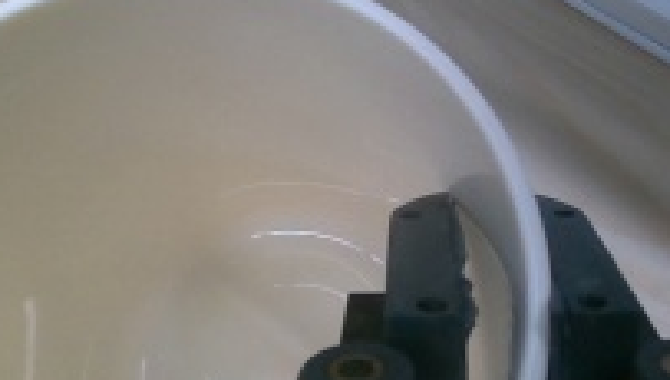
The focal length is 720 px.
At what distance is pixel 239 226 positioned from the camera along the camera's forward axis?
0.172m

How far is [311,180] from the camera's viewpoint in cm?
16.2

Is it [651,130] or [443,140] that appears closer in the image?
[443,140]

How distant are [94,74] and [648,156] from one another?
133 millimetres

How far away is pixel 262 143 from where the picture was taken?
15.4cm

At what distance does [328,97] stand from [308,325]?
5.8 cm

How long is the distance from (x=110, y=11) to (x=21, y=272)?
0.053 meters

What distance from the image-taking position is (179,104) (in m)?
0.140

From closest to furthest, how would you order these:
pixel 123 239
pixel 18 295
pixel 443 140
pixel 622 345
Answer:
pixel 622 345
pixel 443 140
pixel 18 295
pixel 123 239

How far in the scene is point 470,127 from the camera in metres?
0.097

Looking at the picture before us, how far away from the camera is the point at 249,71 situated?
0.431ft

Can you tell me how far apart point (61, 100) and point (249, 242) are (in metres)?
0.060

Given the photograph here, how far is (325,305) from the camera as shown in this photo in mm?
166

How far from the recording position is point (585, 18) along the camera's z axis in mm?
200

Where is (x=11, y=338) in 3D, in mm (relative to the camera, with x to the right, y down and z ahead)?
(-57, 27, 134)

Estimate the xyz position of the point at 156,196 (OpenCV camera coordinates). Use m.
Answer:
(-0.037, 0.002, 0.159)

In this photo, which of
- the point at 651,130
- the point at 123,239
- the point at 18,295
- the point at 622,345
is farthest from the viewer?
the point at 651,130

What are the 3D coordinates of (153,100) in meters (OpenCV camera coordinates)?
(-0.033, -0.016, 0.137)

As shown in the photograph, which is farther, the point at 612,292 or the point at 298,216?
the point at 298,216

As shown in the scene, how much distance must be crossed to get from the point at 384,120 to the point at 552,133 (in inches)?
2.97

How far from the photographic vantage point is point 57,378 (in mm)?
146

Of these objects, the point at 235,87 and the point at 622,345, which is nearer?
the point at 622,345

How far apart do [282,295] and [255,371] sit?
0.018 metres
